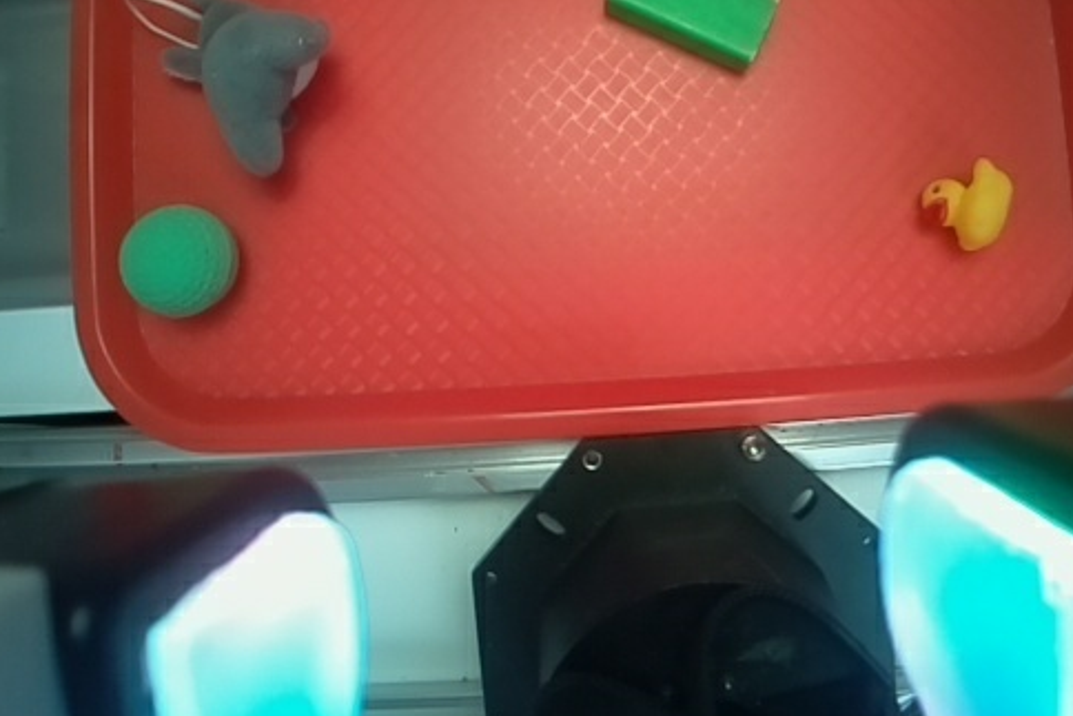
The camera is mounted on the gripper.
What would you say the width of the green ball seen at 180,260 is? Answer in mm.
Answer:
39 mm
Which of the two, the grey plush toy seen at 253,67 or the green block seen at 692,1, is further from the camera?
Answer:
The green block
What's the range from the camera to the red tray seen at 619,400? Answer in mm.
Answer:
266 mm
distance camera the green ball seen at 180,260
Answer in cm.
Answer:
25.1 cm
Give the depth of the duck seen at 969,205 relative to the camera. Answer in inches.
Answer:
10.3 in
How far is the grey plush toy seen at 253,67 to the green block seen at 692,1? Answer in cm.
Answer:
15.5 cm
